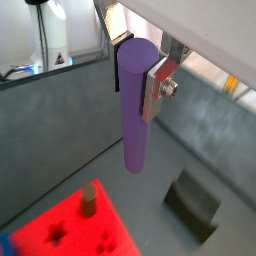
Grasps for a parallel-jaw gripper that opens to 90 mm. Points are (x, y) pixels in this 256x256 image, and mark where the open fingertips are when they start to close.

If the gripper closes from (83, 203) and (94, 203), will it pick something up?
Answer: No

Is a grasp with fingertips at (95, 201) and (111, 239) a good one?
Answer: No

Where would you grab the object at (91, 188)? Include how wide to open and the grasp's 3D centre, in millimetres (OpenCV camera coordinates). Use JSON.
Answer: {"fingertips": [[76, 203], [101, 202]], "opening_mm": 51, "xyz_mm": [-76, 117, 328]}

